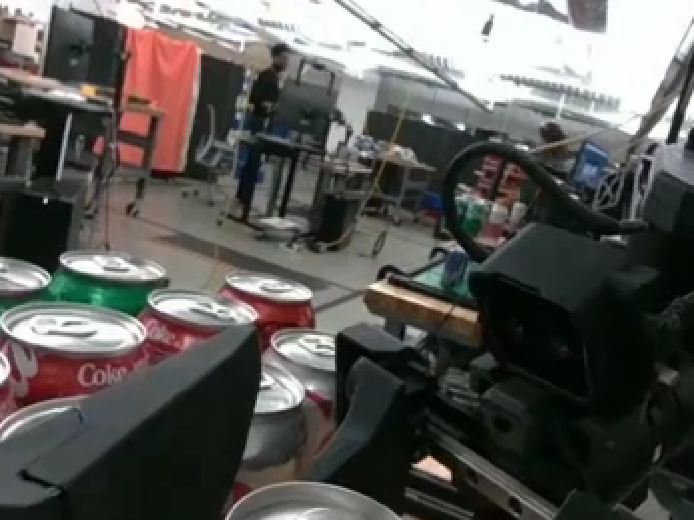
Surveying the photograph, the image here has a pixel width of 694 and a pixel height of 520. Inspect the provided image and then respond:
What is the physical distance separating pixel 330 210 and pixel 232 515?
5.480 m

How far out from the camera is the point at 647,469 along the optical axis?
223 mm

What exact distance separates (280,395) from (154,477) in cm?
18.2

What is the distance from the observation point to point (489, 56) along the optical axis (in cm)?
513.8

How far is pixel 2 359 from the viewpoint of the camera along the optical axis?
0.233 m

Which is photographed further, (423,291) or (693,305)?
(423,291)

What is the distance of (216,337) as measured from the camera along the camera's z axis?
102 mm

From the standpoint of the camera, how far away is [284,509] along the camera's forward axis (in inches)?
7.23

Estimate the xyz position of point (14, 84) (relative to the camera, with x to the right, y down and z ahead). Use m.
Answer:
(-1.777, -0.951, 3.694)

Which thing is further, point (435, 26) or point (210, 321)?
point (435, 26)

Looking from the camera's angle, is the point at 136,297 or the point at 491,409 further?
the point at 136,297

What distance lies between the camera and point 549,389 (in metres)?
0.218

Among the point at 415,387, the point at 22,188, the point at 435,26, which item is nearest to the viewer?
the point at 415,387

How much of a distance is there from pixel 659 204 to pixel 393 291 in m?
1.571

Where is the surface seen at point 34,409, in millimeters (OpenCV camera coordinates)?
(-91, 44, 204)

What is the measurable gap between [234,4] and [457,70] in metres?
1.936

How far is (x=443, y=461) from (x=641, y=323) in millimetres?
91

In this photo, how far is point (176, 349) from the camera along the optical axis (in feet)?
1.008

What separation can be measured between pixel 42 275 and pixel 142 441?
27.8 cm

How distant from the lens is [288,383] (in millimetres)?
269

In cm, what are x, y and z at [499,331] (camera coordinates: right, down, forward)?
(5.4, 2.5, 22.5)

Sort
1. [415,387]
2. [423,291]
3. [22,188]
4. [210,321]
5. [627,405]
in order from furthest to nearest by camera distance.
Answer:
[22,188] → [423,291] → [210,321] → [415,387] → [627,405]

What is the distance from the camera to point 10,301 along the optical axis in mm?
298
